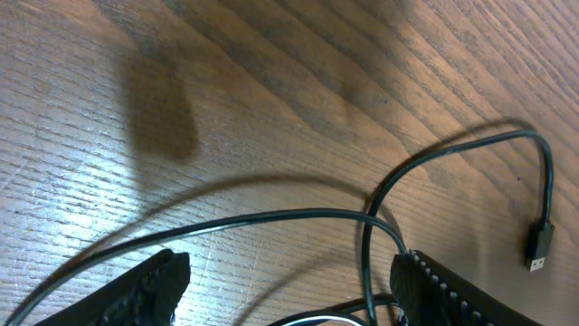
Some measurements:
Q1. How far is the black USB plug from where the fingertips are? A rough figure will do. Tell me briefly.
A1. My estimate: 22 cm.

